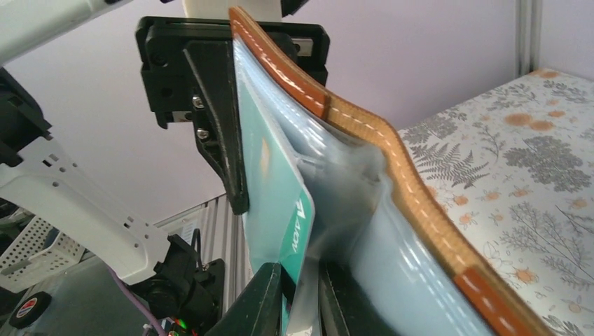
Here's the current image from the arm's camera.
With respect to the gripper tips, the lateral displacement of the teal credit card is 8 mm left.
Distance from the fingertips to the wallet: 29 mm.
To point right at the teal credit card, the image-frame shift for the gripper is up.
